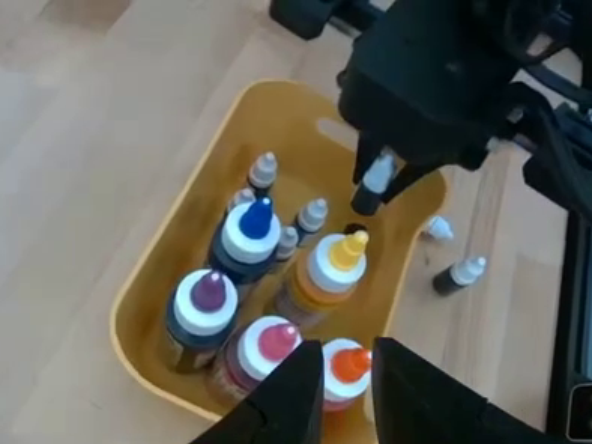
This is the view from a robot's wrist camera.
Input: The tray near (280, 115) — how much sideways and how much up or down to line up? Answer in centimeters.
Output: left 2 centimetres, up 5 centimetres
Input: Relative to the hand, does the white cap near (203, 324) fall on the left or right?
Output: left
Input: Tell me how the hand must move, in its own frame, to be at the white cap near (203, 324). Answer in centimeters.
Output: left 5 centimetres, down 4 centimetres, forward 9 centimetres
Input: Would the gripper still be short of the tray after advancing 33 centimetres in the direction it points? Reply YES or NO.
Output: NO
